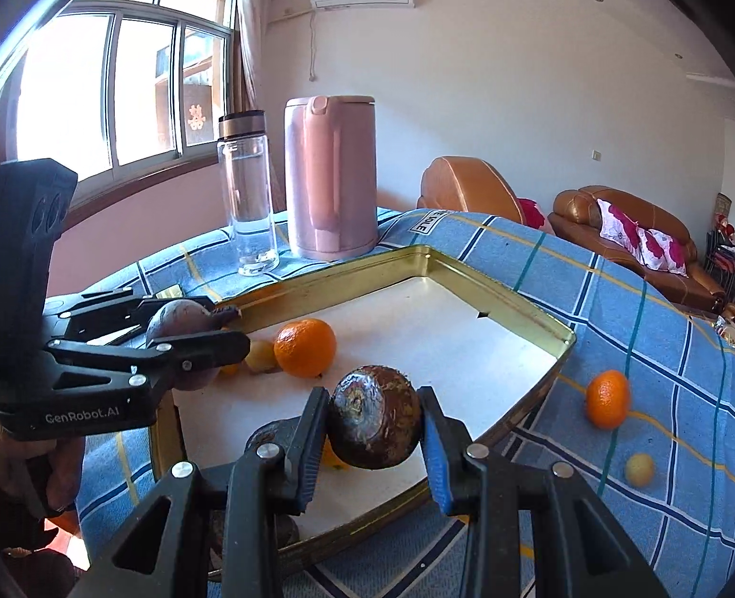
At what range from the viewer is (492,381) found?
205 mm

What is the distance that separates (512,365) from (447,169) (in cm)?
133.2

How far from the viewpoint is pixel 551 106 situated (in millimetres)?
1711

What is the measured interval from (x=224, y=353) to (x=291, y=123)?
322 millimetres

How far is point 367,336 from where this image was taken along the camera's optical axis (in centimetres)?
25.6

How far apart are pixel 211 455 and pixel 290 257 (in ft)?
1.03

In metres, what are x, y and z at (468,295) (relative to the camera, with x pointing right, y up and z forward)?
(0.104, 0.005, 0.289)

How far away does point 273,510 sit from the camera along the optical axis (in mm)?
57

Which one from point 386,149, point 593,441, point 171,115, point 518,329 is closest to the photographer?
point 593,441

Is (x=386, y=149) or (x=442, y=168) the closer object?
(x=442, y=168)

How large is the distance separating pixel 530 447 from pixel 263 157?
403 mm

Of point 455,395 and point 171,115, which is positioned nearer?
point 455,395

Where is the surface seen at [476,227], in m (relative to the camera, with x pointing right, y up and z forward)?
(0.147, 0.098, 0.370)

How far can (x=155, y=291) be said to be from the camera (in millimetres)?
335

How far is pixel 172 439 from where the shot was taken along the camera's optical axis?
0.14 metres

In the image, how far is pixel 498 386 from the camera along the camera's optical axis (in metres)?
0.20

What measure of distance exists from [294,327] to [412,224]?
0.28m

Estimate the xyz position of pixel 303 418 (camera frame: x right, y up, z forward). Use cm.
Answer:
(-2.2, -4.1, 9.3)

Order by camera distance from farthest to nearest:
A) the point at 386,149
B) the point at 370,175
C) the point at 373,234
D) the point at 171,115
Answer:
the point at 386,149
the point at 171,115
the point at 373,234
the point at 370,175

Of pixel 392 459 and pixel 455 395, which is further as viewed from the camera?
pixel 455 395

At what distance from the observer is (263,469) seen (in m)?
0.07

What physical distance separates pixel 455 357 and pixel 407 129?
92.38 inches

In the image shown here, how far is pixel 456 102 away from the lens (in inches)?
74.26
